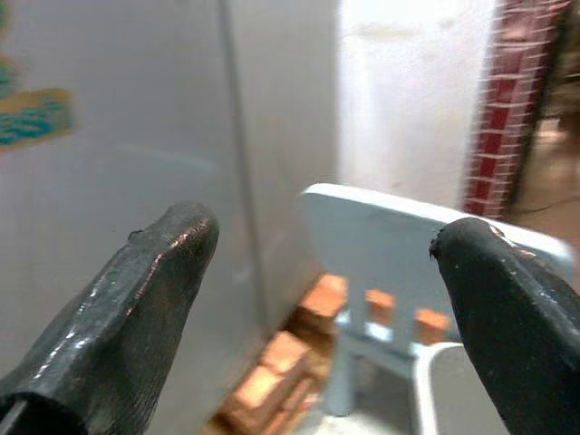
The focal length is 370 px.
* **distant one of the surface at (399, 62), the surface at (475, 307):** surface at (399, 62)
* **the surface at (181, 246) camera depth (cm):** 7.8
* **measured depth of the surface at (116, 328) (cm):** 5.8
* **the surface at (418, 68) depth from viewpoint (cm):** 75.0
* **camera-to-surface at (497, 157) distance (cm):** 70.7
